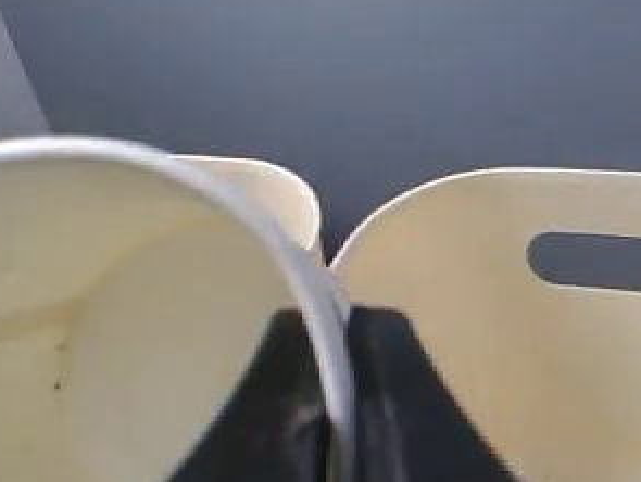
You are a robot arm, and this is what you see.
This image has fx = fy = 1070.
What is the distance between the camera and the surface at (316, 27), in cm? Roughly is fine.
~86 cm

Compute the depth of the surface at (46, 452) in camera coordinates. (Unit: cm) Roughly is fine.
~16 cm

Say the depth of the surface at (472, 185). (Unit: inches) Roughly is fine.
~15 in

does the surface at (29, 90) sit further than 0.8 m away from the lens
yes

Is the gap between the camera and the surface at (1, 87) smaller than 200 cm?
yes

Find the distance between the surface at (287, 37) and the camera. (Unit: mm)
~877 mm

